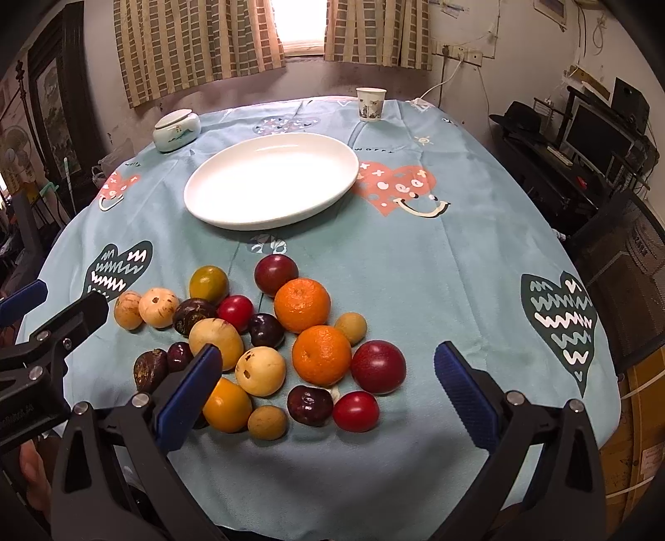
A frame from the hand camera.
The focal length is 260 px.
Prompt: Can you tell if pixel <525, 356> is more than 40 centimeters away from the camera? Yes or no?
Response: No

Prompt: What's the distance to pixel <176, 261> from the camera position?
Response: Approximately 27.1 centimeters

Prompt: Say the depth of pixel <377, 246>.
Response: Approximately 27.7 centimeters

